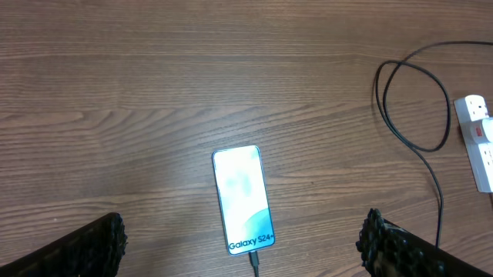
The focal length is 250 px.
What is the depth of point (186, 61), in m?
0.410
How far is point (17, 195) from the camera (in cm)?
32.0
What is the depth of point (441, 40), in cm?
58.0
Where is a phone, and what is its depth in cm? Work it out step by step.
Position in the image: (240, 180)
Opposite edges: (235, 147), (252, 250)
Span in the image = sqrt((252 - 235)^2 + (250 - 147)^2) = 104 px
Actual span ≈ 15.7 cm
Distance = focal length * actual span / span in the image = 250 * 15.7 / 104 = 37.7 cm
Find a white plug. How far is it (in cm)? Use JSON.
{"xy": [474, 120], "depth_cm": 52.5}
